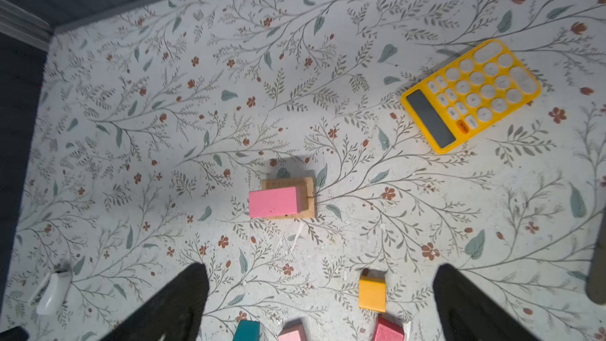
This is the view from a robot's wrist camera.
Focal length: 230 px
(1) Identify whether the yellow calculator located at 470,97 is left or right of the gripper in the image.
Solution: In the photo, the yellow calculator located at 470,97 is found to the right of the gripper.
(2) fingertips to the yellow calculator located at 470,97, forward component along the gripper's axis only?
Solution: Looking down the gripper's axis, the fingertips are behind the yellow calculator located at 470,97 by 0.210 m.
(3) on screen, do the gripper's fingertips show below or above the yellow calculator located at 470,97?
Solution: In the photo, the gripper's fingertips are below the yellow calculator located at 470,97.
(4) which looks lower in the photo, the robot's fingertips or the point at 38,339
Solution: The point at 38,339 is lower in the photo.
